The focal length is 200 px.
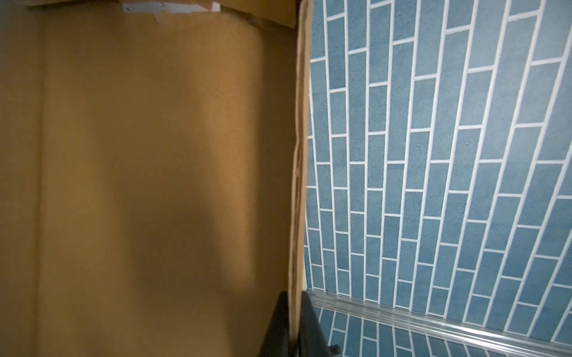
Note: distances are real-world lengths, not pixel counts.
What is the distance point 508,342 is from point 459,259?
0.24 meters

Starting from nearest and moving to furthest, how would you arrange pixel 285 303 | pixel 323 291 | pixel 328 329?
pixel 285 303, pixel 328 329, pixel 323 291

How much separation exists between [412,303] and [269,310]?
2.036 feet

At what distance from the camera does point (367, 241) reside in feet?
1.81

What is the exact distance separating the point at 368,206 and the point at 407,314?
1.087ft

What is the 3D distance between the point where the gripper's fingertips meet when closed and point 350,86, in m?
0.44

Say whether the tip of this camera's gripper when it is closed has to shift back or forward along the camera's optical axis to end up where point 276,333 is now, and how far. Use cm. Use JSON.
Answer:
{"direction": "back", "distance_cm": 2.5}

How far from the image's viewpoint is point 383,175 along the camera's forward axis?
0.47m

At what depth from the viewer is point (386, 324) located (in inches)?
23.13

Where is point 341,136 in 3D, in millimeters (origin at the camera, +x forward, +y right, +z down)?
(479, 121, -110)

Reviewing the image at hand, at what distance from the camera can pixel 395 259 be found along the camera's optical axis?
1.769ft

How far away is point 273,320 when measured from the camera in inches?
2.95

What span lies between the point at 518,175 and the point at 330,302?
0.55 m

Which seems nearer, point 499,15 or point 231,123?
point 231,123

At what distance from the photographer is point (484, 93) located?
36.1 cm

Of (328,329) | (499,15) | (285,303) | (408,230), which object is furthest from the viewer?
(328,329)

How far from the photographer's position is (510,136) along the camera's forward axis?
368 millimetres

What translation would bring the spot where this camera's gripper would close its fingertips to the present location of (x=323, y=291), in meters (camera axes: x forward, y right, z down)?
(0.581, 0.110, 0.278)

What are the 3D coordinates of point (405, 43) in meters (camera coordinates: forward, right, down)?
(0.378, 0.215, -0.251)

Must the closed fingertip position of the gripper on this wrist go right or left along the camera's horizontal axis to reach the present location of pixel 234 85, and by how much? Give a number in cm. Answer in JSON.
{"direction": "left", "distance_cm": 2.7}

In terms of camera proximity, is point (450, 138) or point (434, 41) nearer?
point (434, 41)

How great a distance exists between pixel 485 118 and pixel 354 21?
0.30 meters

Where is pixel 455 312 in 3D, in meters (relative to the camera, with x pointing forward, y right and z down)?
(0.532, 0.435, 0.311)

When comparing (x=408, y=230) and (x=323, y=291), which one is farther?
(x=323, y=291)

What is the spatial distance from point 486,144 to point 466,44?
0.17m

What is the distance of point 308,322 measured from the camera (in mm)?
74

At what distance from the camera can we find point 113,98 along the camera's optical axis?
102 mm
